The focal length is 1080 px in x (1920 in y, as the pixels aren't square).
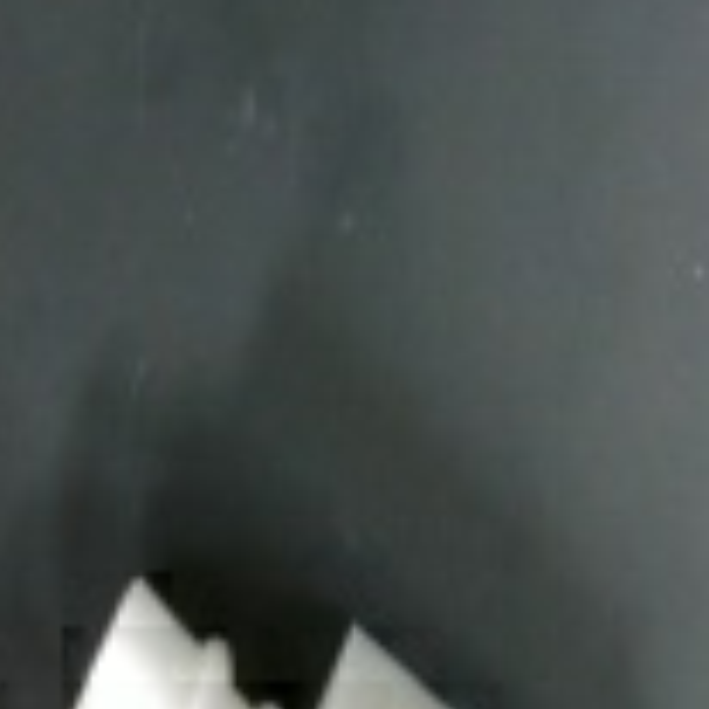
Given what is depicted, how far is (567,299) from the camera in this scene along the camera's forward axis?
15.2 centimetres

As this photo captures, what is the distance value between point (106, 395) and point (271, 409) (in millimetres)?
23

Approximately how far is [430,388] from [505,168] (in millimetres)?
21

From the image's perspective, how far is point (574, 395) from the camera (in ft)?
0.51

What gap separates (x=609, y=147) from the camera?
0.15 meters

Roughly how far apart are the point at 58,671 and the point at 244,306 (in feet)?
0.14

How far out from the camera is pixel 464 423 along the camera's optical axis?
15.6 cm

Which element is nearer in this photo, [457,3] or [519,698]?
[457,3]

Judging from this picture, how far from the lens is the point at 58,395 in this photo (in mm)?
154

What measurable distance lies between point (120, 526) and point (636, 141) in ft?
0.26

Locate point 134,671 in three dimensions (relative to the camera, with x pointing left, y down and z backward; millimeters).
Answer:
(29, 23, -146)

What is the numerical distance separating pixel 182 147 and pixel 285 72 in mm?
15

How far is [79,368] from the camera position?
0.15 m

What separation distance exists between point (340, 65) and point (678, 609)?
0.07m

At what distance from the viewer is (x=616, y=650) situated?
16.6 cm

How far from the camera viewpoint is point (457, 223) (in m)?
0.15

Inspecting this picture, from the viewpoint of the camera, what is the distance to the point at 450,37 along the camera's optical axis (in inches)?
5.61

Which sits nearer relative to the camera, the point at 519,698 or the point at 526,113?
the point at 526,113

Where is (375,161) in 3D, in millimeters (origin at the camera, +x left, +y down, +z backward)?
(-3, -15, -147)

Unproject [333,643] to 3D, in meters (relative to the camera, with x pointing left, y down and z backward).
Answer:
(0.003, 0.024, -0.164)

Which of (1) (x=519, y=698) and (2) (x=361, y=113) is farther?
(1) (x=519, y=698)
